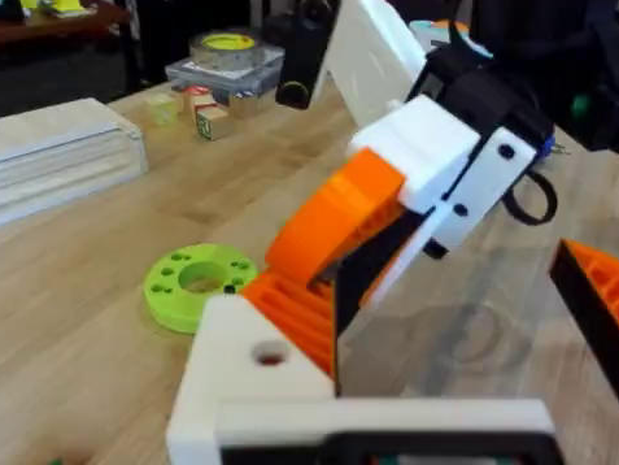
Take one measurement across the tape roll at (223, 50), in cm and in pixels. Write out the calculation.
Real span ≈ 10.9 cm
Opposite edges: (190, 54), (263, 49)
Apparent span = √((263 - 190)² + (54 - 49)²) = 73 px
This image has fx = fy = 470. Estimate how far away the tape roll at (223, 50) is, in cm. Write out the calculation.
Depth = focal length × real span / apparent span = 470 × 10.9 / 73 = 70.2 cm
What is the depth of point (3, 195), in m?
0.452
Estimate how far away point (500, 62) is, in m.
0.255
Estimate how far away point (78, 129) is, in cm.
49.0
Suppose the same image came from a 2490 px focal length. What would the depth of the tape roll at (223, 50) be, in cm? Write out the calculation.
Depth = focal length × real span / apparent span = 2490 × 10.9 / 73 = 371.8 cm
